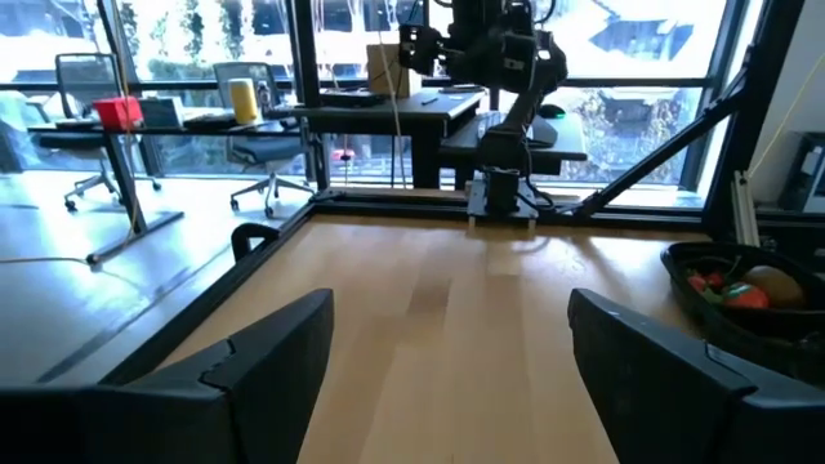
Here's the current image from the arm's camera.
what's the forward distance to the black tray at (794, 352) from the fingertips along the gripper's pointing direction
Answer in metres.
About 0.225m, forward only.

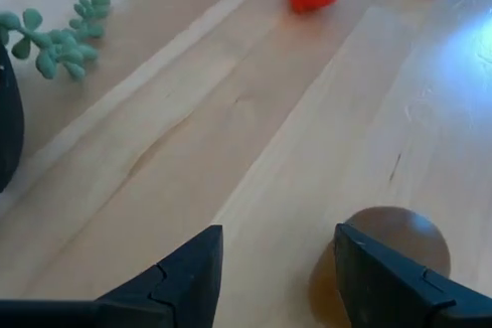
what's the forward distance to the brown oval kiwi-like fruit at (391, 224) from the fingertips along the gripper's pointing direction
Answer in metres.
About 0.030m, forward only.

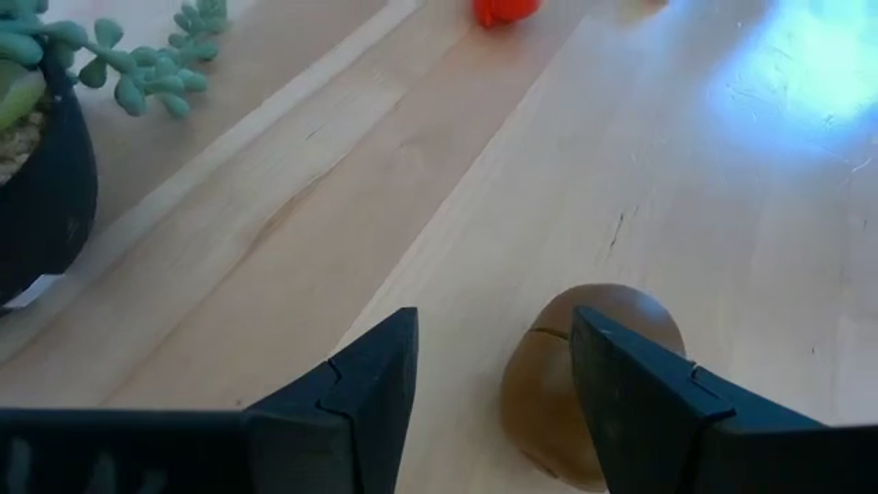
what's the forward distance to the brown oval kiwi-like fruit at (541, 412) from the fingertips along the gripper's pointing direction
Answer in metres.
About 0.008m, forward only.

